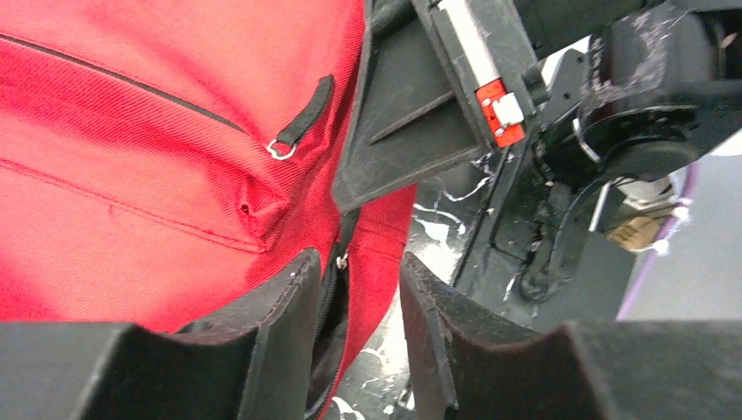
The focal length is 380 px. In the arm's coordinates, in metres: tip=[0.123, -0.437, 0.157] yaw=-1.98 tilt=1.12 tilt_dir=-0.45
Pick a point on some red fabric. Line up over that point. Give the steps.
Red fabric: pixel (135, 245)
Spot straight below the gripper: (350, 271)
Gap right in the picture ≈ -0.101 m
Gap up in the picture ≈ 0.009 m
Picture right, in the arm's axes = (cos(yaw), sin(yaw)) = (cos(-1.98), sin(-1.98)) = (-0.398, -0.917)
Picture up, in the arm's axes = (-sin(yaw), cos(yaw)) = (0.917, -0.398)
Move = gap right · picture right + gap up · picture up = -0.101 · (-0.398, -0.917) + 0.009 · (0.917, -0.398) = (0.048, 0.089) m
Target = tip + move = (0.123, -0.437) + (0.048, 0.089) = (0.171, -0.348) m
Distance to move = √(0.048² + 0.089²) = 0.101 m
Lined up to begin with (within 0.02 m)? 0.101 ≥ 0.02, so no
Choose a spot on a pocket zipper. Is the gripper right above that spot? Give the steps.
Pocket zipper: pixel (302, 122)
Spot straight below the gripper: (350, 271)
Gap right in the picture ≈ -0.025 m
Gap up in the picture ≈ 0.063 m
Picture right, in the arm's axes = (cos(yaw), sin(yaw)) = (cos(-1.98), sin(-1.98)) = (-0.398, -0.917)
Picture up, in the arm's axes = (-sin(yaw), cos(yaw)) = (0.917, -0.398)
Move = gap right · picture right + gap up · picture up = -0.025 · (-0.398, -0.917) + 0.063 · (0.917, -0.398) = (0.068, -0.002) m
Target = tip + move = (0.123, -0.437) + (0.068, -0.002) = (0.191, -0.439) m
Distance to move = √(0.068² + (-0.002)²) = 0.068 m
Lined up (within 0.02 m)? 0.068 ≥ 0.02, so no
